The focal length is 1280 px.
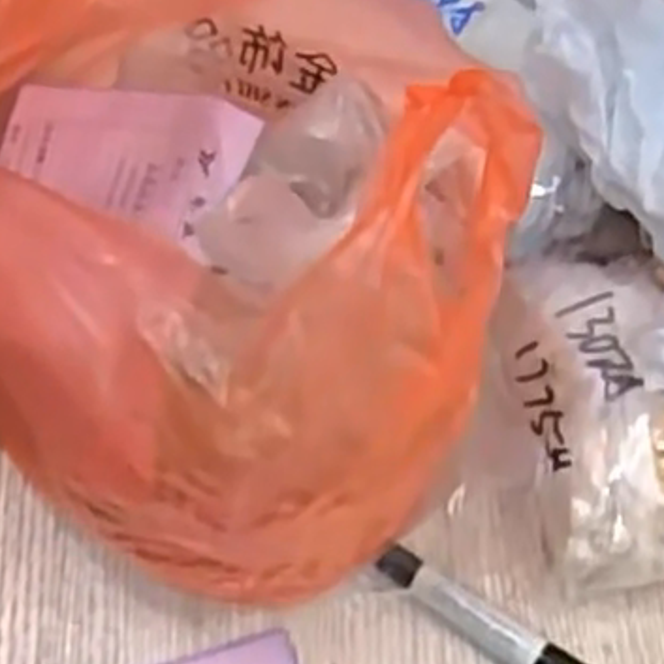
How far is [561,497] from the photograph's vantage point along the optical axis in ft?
1.97

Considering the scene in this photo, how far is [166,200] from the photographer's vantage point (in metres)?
0.58

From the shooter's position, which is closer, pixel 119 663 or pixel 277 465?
pixel 277 465

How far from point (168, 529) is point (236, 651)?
82 millimetres

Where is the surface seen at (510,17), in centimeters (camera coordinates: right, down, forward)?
(10.1, -17.7, 70.3)

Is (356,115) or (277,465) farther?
(356,115)

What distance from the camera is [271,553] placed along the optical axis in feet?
1.80

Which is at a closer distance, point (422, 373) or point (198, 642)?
point (422, 373)

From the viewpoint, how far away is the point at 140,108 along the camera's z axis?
586 millimetres

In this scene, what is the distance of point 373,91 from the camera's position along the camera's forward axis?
61.2cm

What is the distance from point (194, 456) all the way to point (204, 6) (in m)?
0.24

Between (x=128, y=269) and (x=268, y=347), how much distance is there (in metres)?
0.06

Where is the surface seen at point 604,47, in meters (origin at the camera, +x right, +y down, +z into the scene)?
(0.140, -0.145, 0.636)

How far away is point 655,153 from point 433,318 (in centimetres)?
19.9

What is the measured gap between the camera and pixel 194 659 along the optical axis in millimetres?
590

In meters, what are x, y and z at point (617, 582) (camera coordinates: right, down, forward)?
(0.132, 0.114, 0.602)

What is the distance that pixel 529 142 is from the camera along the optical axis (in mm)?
498

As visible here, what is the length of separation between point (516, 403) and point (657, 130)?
15.2 centimetres

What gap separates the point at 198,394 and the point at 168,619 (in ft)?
0.50

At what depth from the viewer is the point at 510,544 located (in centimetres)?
62.6

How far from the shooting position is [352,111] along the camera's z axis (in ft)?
1.94
